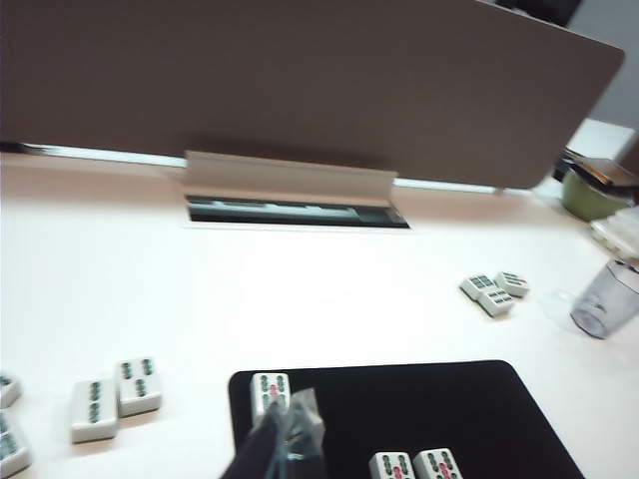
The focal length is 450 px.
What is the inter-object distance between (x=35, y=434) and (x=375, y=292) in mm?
411

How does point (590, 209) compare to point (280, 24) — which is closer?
point (280, 24)

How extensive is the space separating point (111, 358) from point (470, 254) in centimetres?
58.3

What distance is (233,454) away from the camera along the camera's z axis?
15.49 inches

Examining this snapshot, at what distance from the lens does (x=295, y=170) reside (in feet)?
2.46

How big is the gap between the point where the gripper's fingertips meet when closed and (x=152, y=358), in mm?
367

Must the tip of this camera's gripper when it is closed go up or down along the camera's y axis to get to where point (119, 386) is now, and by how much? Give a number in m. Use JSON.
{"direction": "down", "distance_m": 0.087}

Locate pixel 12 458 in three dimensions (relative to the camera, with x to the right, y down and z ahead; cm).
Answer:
(-22.6, 15.6, 32.2)

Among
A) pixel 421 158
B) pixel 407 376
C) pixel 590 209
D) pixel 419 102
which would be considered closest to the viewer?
pixel 407 376

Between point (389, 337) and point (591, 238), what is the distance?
676 millimetres

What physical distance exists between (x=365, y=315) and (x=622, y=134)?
164.3 cm

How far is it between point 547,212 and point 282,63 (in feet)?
2.35

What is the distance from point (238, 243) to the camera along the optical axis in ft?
2.04

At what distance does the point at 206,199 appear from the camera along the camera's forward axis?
685 millimetres

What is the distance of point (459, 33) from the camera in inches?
27.70

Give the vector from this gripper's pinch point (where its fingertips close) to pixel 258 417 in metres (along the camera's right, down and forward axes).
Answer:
(-0.054, 0.121, 0.314)

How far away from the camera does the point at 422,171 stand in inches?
35.36

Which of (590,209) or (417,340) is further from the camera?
(590,209)

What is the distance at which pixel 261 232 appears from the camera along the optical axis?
661mm

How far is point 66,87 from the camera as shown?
58.7 centimetres

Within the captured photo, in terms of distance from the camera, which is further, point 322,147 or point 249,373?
point 322,147

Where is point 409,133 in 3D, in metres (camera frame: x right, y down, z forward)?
(0.147, -0.194, 0.817)

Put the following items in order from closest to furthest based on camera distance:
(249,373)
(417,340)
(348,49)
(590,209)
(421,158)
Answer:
(249,373) < (417,340) < (348,49) < (421,158) < (590,209)

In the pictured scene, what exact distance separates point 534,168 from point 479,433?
26.92 inches

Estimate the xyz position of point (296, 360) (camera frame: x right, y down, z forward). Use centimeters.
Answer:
(-3.5, 13.1, 49.4)

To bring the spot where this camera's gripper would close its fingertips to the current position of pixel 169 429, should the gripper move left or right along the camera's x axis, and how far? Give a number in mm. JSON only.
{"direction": "left", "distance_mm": 128}

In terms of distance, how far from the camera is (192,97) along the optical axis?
0.65 meters
